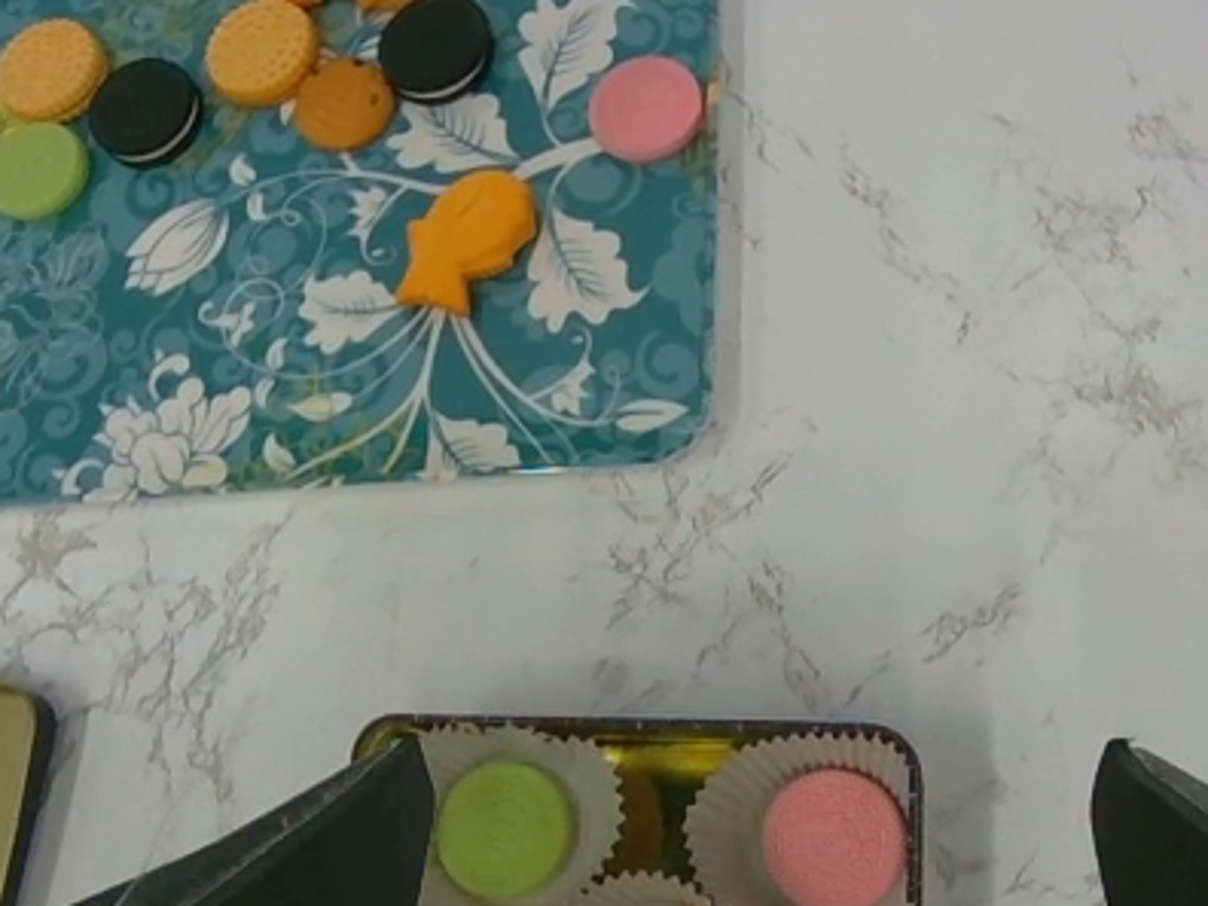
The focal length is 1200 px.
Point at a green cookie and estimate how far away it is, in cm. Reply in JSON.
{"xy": [507, 831], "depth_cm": 38.6}
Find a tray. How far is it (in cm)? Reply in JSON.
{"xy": [196, 334], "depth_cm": 46.5}
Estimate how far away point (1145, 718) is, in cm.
37.8
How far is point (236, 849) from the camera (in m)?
0.109
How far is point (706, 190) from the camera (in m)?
0.445
